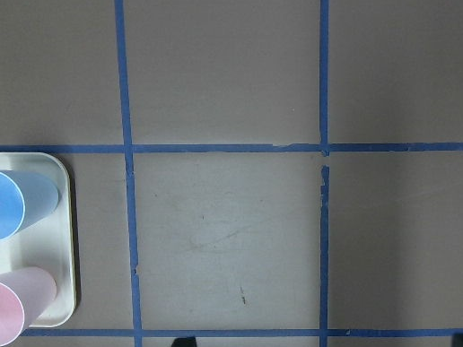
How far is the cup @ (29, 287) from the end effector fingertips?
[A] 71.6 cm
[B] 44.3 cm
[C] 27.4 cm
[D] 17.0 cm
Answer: [B]
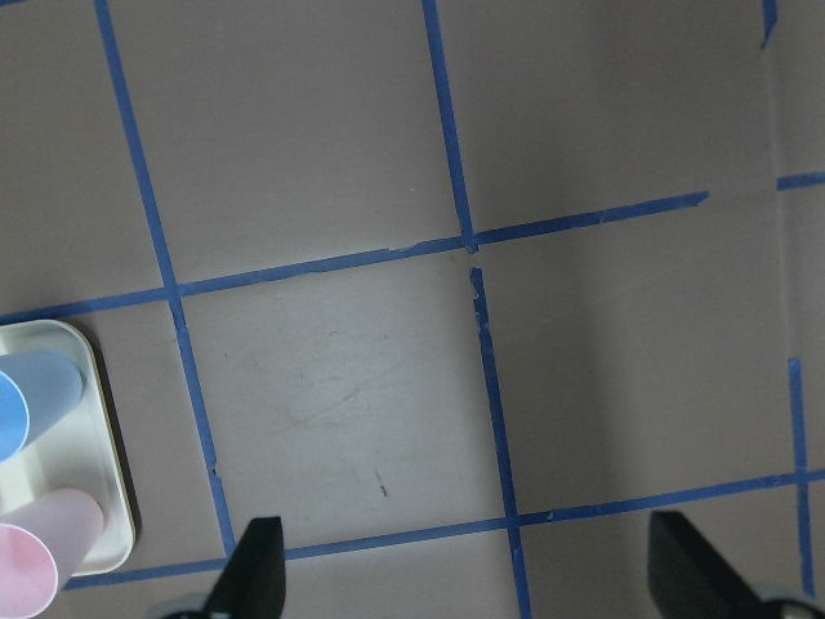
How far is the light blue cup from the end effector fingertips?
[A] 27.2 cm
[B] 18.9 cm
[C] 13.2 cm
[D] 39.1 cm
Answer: [D]
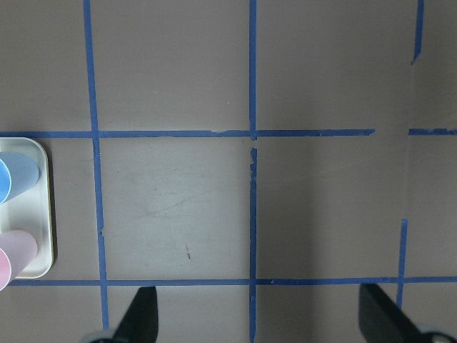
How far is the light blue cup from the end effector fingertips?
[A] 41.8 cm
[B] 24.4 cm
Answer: [A]
